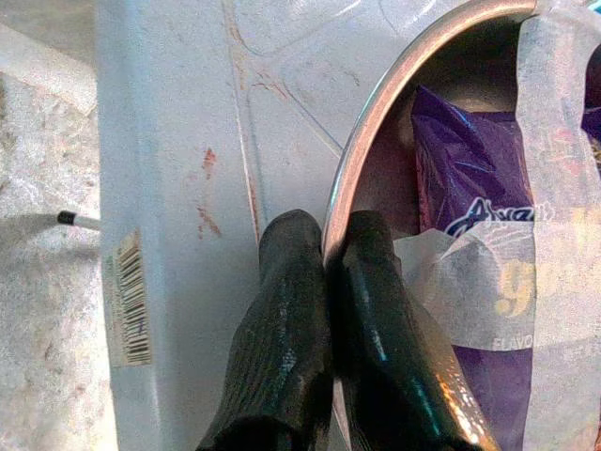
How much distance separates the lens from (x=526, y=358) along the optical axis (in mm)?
112

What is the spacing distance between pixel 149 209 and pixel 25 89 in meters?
0.864

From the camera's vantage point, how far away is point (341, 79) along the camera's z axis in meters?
0.146

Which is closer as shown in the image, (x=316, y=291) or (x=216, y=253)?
(x=316, y=291)

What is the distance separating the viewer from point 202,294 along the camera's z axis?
10.1cm

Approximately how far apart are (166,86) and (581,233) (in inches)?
5.22

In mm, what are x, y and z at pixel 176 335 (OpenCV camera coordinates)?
(-31, 29, 97)

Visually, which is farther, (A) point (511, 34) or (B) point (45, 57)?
(B) point (45, 57)

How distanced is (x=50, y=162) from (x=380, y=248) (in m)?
0.843

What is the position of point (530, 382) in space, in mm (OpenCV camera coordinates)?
(70, 49, 115)

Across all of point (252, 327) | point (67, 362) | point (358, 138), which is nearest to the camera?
point (252, 327)

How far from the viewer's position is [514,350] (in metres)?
0.111

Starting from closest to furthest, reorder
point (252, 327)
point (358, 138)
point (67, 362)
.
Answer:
point (252, 327)
point (358, 138)
point (67, 362)

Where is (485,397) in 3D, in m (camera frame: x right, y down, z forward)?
(0.056, 0.053, 0.114)

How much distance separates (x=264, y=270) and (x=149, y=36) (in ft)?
0.269

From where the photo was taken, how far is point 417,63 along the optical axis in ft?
0.318

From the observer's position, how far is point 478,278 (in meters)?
0.108

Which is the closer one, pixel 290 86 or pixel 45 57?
pixel 290 86

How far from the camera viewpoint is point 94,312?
0.715 metres

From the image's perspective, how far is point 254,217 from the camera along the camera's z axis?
0.112 metres

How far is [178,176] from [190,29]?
49 mm

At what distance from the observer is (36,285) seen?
672mm

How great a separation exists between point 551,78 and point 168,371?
14.1 cm
